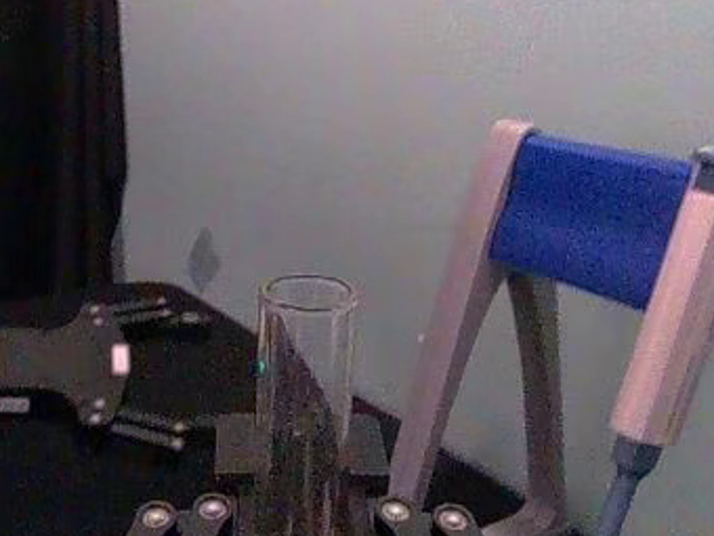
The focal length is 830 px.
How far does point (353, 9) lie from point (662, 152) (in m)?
0.292

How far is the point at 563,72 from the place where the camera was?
0.536m

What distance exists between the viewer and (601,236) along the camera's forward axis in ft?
1.304

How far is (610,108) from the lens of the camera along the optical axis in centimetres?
51.7

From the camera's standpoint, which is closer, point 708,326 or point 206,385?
point 708,326

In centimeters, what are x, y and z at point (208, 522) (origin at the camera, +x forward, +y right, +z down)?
(13.6, -2.4, 4.1)

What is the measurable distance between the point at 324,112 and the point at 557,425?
33.8 cm

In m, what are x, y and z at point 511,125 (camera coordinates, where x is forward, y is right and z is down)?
(0.443, 0.080, -0.076)

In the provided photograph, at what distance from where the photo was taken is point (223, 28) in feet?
2.705

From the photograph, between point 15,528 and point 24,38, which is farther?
point 24,38

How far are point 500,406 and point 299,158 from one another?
0.946ft

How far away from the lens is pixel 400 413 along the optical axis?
2.324ft

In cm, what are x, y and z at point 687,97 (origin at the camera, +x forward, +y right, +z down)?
(48.0, 18.5, -9.7)

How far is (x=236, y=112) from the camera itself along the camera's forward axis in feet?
2.725

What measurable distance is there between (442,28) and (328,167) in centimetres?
17.6

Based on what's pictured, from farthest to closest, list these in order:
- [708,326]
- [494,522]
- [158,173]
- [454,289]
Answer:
[158,173], [494,522], [454,289], [708,326]

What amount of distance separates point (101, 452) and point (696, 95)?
0.375 metres

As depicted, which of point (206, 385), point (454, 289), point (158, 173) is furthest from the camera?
point (158, 173)

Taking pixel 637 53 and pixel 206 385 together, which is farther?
pixel 206 385

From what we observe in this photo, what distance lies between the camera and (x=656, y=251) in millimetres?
377

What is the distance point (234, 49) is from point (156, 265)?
323 millimetres

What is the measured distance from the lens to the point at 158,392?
71.2cm

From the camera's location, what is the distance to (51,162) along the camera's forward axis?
101.9 cm
